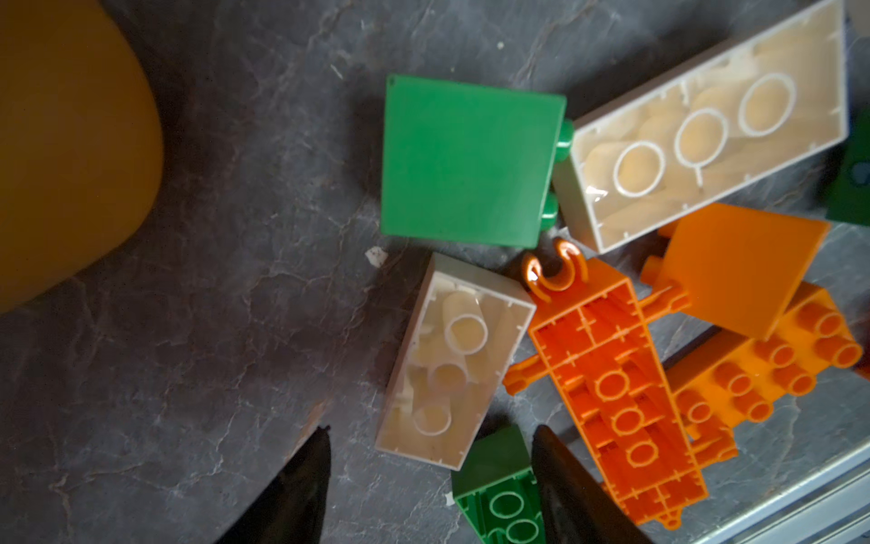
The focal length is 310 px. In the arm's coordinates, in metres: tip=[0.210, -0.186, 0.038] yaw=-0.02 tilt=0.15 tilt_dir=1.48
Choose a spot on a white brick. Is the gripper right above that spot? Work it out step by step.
White brick: at (455, 357)
Spot straight below the gripper: (431, 422)
Error right in the image ≈ 0.008 m
Error up in the image ≈ 0.023 m
Image right, in the arm's axes = (cos(yaw), sin(yaw)) = (cos(-0.02), sin(-0.02)) = (1.000, -0.020)
Image up, in the arm's axes = (-sin(yaw), cos(yaw)) = (0.020, 1.000)
Move = error right · image right + error up · image up = 0.008 · (1.000, -0.020) + 0.023 · (0.020, 1.000) = (0.008, 0.023) m
New position = tip + move = (0.210, -0.186) + (0.008, 0.023) = (0.218, -0.163) m
Distance to move = √(0.008² + 0.023²) = 0.024 m
Lined up (within 0.02 m)? 0.024 ≥ 0.02, so no
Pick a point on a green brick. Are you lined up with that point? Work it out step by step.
Green brick: at (499, 475)
Spot straight below the gripper: (431, 422)
Error right in the image ≈ 0.026 m
Error up in the image ≈ -0.025 m
Image right, in the arm's axes = (cos(yaw), sin(yaw)) = (cos(-0.02), sin(-0.02)) = (1.000, -0.020)
Image up, in the arm's axes = (-sin(yaw), cos(yaw)) = (0.020, 1.000)
Move = error right · image right + error up · image up = 0.026 · (1.000, -0.020) + (-0.025) · (0.020, 1.000) = (0.025, -0.026) m
New position = tip + move = (0.210, -0.186) + (0.025, -0.026) = (0.235, -0.212) m
Distance to move = √(0.025² + (-0.026)²) = 0.036 m
Lined up (within 0.02 m)? 0.036 ≥ 0.02, so no
